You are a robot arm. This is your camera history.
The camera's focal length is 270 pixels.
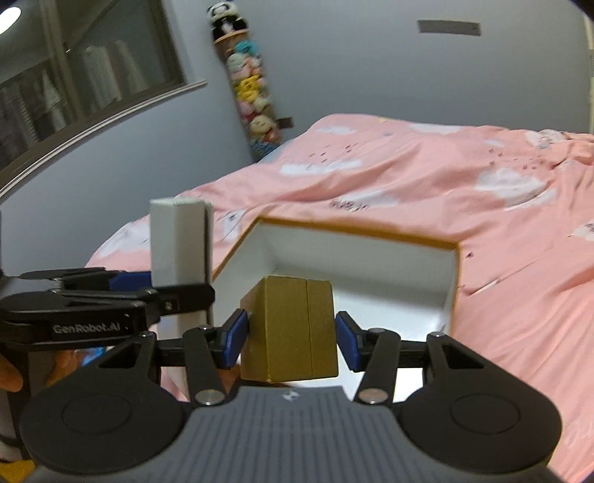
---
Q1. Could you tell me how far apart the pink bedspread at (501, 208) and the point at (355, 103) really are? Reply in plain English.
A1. Straight line: 65 inches.

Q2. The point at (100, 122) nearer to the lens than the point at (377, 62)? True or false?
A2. True

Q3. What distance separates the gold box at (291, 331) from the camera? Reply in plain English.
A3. 5 inches from the camera.

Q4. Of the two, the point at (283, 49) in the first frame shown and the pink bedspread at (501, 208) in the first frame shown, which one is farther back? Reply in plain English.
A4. The point at (283, 49) in the first frame shown is the more distant one.

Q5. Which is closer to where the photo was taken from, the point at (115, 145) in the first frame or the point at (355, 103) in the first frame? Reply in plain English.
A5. The point at (115, 145) in the first frame, by the look of it.

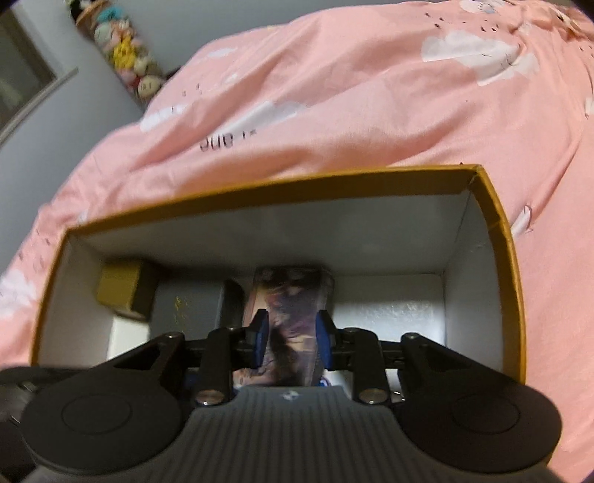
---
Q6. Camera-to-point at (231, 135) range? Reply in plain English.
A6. The camera is 13 inches from the point at (231, 135).

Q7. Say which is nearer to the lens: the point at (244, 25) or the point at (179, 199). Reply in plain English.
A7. The point at (179, 199) is closer to the camera.

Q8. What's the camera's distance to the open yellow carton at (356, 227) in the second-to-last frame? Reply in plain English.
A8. 15 inches, roughly.

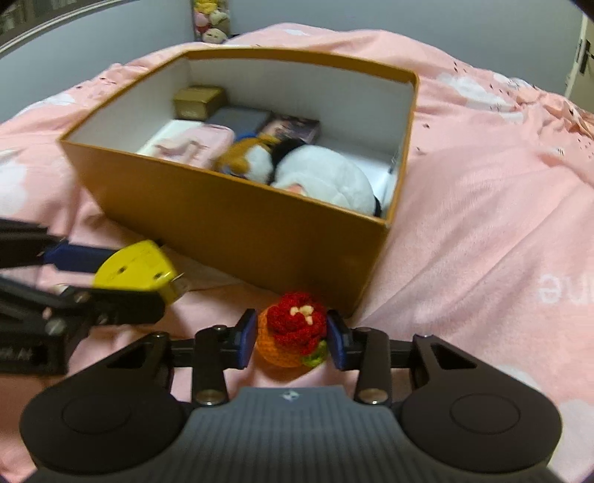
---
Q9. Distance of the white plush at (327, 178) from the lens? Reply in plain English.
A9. I'd say 8 inches.

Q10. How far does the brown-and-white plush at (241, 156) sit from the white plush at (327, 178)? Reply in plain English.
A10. Around 3 inches.

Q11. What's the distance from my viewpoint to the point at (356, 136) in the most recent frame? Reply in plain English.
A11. The camera is 12 inches from the point at (356, 136) in the most recent frame.

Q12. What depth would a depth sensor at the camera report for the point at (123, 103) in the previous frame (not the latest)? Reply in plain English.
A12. Around 57 inches.

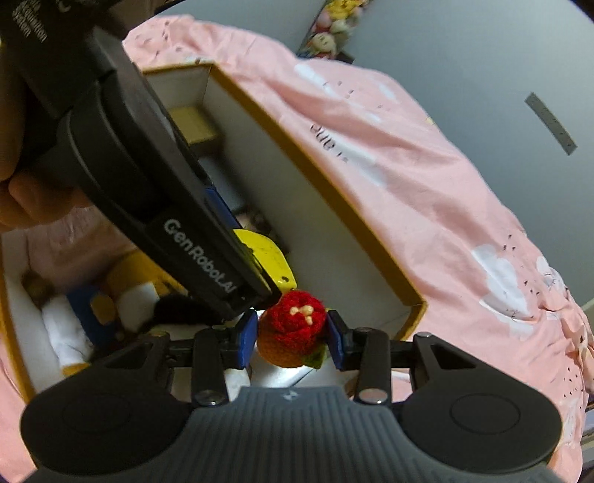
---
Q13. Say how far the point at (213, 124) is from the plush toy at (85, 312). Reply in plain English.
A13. I'd say 9 inches.

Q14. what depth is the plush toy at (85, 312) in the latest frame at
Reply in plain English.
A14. I'd say 6 inches.

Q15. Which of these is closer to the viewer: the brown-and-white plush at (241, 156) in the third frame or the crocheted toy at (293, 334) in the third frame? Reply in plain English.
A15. The closer one is the crocheted toy.

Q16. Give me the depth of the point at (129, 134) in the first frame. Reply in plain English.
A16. 50 inches from the camera.

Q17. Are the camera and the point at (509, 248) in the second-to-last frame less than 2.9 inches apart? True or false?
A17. False

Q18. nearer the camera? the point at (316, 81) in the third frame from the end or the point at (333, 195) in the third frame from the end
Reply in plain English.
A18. The point at (333, 195) in the third frame from the end is closer.

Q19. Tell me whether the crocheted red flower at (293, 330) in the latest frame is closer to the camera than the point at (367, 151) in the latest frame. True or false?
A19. True

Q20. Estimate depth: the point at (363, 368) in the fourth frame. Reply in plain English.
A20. Somewhere near 3 inches.

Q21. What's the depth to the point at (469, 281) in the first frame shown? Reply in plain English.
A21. The camera is 15 inches from the point at (469, 281) in the first frame shown.

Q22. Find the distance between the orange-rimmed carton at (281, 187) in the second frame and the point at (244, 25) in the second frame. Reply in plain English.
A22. Roughly 71 inches in a straight line.

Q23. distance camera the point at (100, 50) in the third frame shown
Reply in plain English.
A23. The depth is 37 inches.

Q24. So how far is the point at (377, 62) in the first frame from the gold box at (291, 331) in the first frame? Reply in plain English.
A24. Somewhere around 78 inches.

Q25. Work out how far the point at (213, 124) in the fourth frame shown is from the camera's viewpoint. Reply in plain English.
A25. Somewhere near 10 inches.

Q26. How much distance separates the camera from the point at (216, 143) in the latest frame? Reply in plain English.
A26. About 11 inches.

